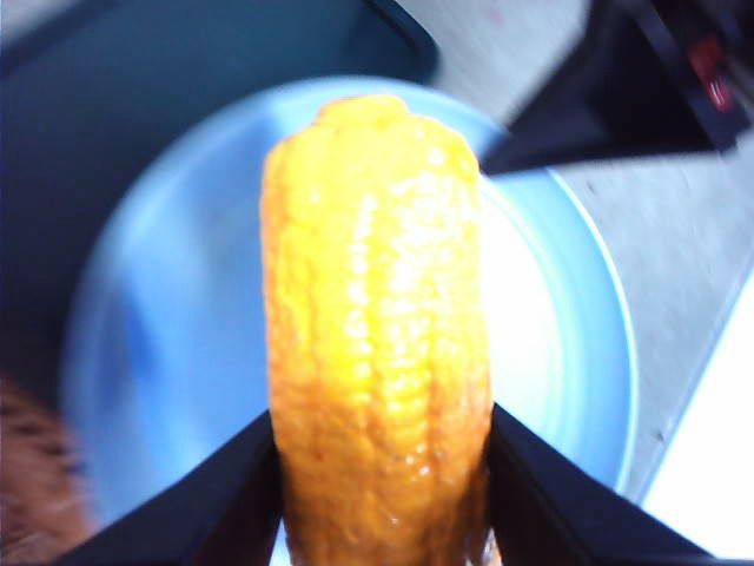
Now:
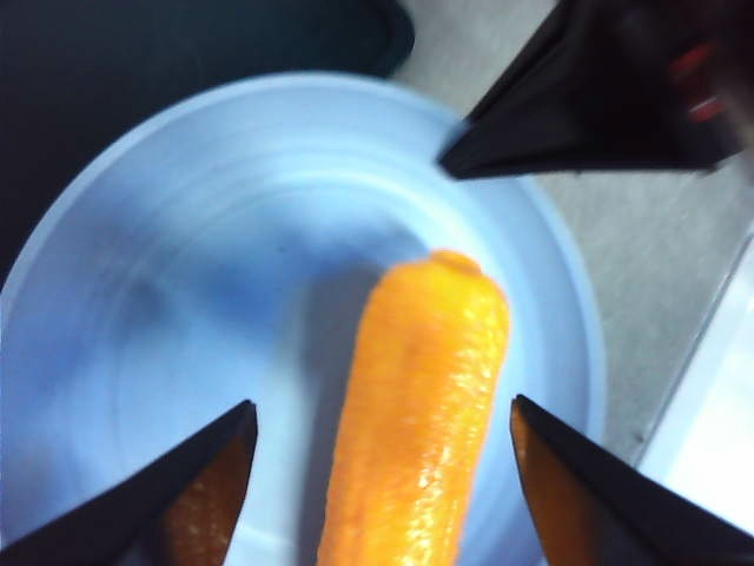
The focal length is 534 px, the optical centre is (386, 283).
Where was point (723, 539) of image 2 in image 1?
on the gripper
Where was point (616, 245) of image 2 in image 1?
[630, 252]
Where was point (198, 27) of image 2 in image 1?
[251, 53]
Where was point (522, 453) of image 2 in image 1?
on the gripper
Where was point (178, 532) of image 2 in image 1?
on the gripper
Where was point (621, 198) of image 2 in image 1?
[633, 209]
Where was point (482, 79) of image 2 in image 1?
[502, 101]
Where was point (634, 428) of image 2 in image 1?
[654, 426]
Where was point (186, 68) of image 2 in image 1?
[241, 88]
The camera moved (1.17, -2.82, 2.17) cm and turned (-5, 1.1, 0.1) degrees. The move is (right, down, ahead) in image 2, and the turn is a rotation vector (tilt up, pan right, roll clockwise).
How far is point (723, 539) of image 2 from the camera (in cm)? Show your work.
Match in image 1: it moves with the camera, so can't triangulate
Estimated depth ≈ 6.9 cm
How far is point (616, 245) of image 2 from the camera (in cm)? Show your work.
Match in image 1: (630, 252)
Lens distortion: small
With the camera's turn undone = (630, 252) rotated by (5, -1.1, -0.1) degrees = (620, 205)
Parallax in y = 205 − 245 = -40 px
Pixels from centre = 205 − 283 = -78 px
Depth = (focal length × move down − pixels from centre × move ahead) / parallax = (534 × (-2.82) − (-78) × 2.17) / (-40) = (-1505.88 − (-169.26)) / (-40) = -1336.62 / (-40) = 33.4 cm
